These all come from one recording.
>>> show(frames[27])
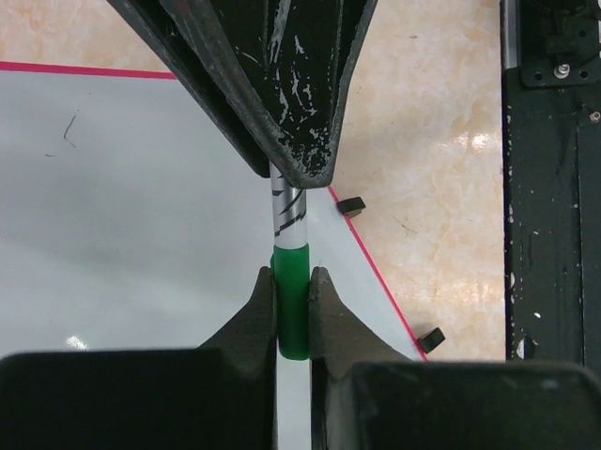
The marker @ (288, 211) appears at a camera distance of 12 centimetres.
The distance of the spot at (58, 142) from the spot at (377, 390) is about 24 centimetres.
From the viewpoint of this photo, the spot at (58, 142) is 23 centimetres away.
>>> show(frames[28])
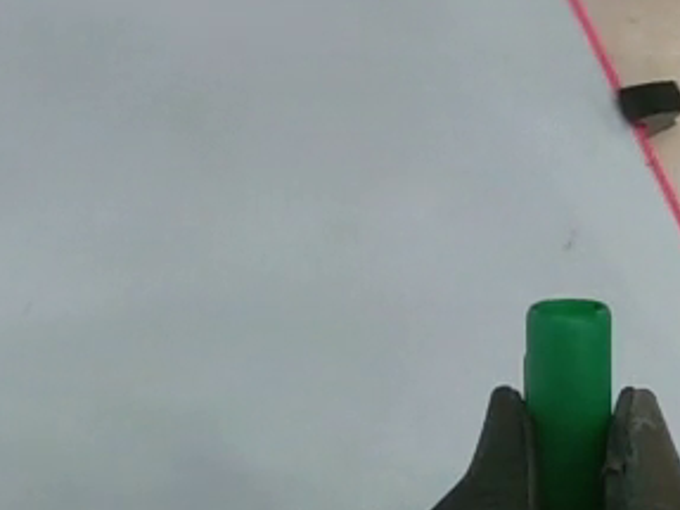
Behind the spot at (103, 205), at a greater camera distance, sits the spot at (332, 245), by 4 centimetres.
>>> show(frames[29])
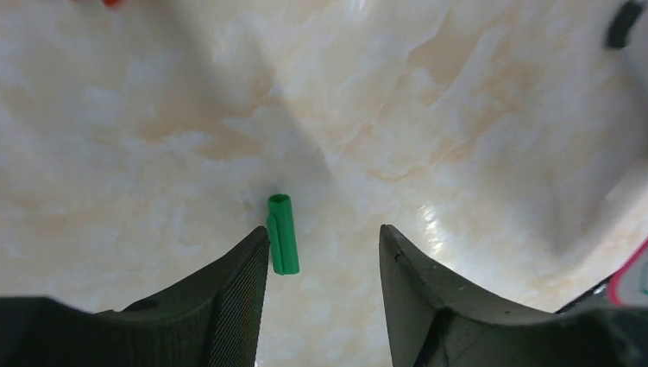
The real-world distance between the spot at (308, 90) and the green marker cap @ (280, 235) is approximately 7 centimetres.
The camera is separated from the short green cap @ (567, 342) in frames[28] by 12 centimetres.
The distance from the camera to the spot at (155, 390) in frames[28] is 22 centimetres.
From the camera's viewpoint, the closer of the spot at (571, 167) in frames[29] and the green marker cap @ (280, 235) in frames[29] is the green marker cap @ (280, 235) in frames[29].
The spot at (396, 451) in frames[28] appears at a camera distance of 25 centimetres.
